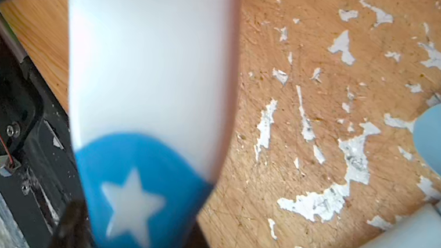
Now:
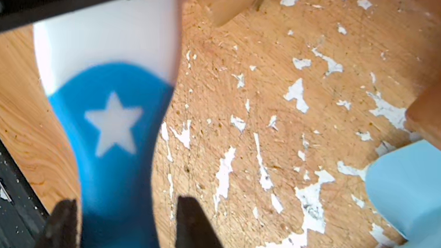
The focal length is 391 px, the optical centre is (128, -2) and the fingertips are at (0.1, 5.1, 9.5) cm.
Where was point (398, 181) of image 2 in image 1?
out of view
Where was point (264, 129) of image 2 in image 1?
[307, 81]
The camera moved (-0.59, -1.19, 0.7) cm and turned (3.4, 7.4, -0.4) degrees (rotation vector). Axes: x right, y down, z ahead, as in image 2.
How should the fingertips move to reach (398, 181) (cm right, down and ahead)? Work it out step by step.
Match in image 1: out of view, so can't triangulate
Estimated depth ≈ 18.8 cm
Right of the camera ≈ 13.1 cm
Down from the camera ≈ 8.2 cm
Offset = (right, down, depth) − fingertips = (13.1, 8.2, 18.8) − (0.1, 5.1, 9.5) = (13.0, 3.1, 9.3) cm
Would closing now pinch that exact spot? no
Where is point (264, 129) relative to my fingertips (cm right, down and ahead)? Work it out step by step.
Match in image 1: (307, 81)
Lens distortion: small, but non-square pixels can throw off triangulation
Estimated depth ≈ 22.8 cm
Right of the camera ≈ 8.0 cm
Down from the camera ≈ 7.1 cm
Offset = (right, down, depth) − fingertips = (8.0, 7.1, 22.8) − (0.1, 5.1, 9.5) = (7.9, 2.0, 13.3) cm
Would closing now pinch that exact spot? no
